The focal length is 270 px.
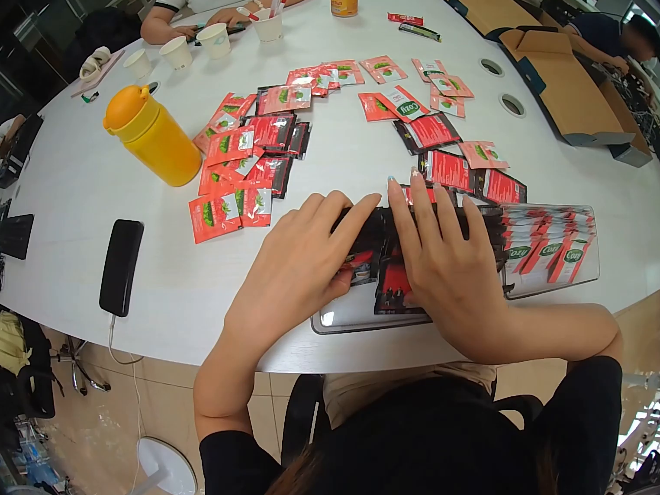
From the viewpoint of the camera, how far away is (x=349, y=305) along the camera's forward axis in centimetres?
30.9

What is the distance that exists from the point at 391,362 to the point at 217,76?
0.59m

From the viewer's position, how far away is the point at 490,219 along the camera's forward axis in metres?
0.23

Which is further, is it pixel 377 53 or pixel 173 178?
pixel 377 53

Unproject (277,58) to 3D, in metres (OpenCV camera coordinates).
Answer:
(-0.106, -0.377, 0.424)

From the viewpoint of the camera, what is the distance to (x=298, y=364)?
29.8 cm

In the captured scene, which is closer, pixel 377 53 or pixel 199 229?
pixel 199 229

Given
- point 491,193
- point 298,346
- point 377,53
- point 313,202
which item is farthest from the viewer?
point 377,53

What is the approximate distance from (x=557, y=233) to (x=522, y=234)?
0.224 feet

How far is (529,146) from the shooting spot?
0.35m

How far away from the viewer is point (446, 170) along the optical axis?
34.0cm

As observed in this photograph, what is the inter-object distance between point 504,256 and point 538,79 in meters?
0.47

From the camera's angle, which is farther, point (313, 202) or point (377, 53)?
point (377, 53)

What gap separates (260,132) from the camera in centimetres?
35.5

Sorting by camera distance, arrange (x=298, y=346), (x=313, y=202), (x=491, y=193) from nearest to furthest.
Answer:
(x=313, y=202), (x=298, y=346), (x=491, y=193)

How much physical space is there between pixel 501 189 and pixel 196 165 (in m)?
0.46

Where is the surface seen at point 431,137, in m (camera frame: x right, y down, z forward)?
(0.152, -0.165, 0.352)

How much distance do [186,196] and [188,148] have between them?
72 mm

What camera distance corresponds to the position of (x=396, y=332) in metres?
0.30

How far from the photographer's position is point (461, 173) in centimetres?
33.6

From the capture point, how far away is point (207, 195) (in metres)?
0.34

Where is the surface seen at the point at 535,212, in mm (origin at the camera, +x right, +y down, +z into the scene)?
(254, -44, 254)

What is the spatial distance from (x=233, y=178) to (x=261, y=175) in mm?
41
